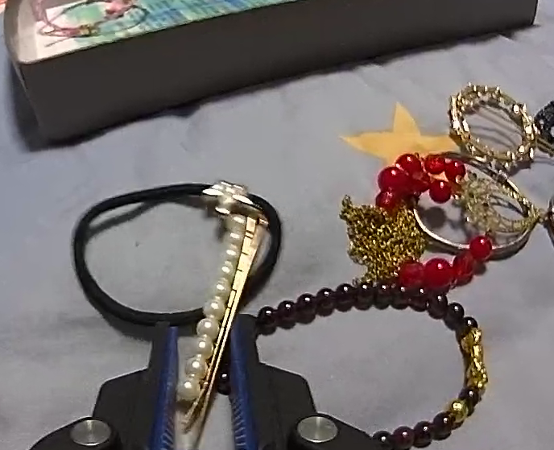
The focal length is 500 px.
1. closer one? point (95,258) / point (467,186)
point (95,258)
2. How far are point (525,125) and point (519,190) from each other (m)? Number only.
0.034
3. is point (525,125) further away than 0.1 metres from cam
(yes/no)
yes
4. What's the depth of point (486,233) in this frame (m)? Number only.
0.151
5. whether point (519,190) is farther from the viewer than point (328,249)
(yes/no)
yes
